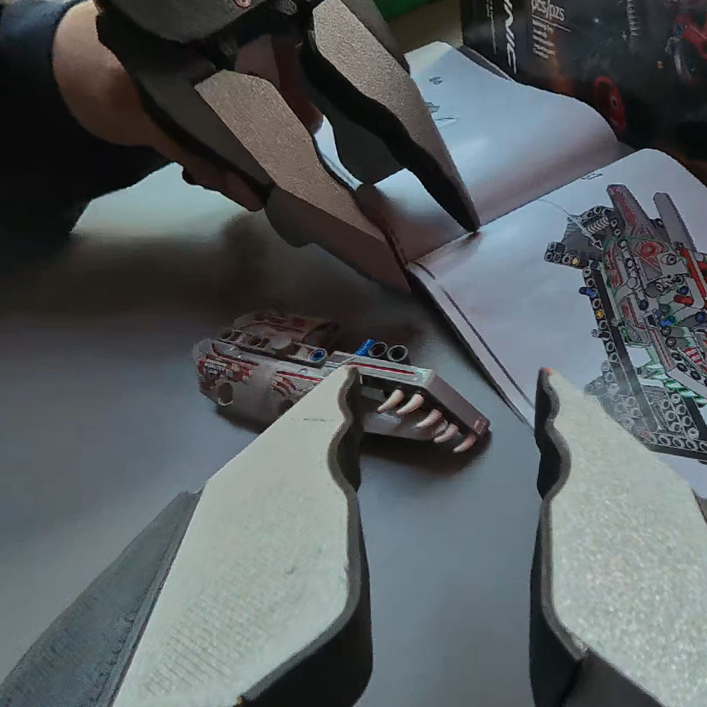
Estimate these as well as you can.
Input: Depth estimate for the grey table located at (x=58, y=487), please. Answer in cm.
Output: It's roughly 24.1 centimeters from the lens.
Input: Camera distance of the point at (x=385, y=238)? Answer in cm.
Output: About 23.2 centimeters.
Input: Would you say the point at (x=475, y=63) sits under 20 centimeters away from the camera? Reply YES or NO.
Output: NO.
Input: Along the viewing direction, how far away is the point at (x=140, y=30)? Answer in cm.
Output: 22.3 centimeters.
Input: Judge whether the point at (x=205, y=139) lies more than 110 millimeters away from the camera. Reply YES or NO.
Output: YES.
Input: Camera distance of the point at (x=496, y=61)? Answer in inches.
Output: I'd say 14.9 inches.
